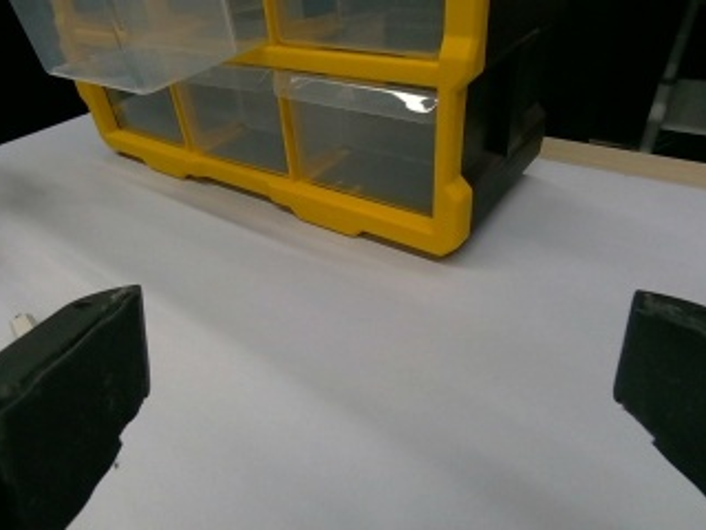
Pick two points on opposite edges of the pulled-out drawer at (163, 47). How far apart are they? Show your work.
True size ≈ 14.3 cm
Endpoints: (34, 47), (252, 47)
Size in the image = 252 − 34 = 218 px
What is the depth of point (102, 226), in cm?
38.3
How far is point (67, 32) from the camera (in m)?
0.28
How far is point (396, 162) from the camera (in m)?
0.30
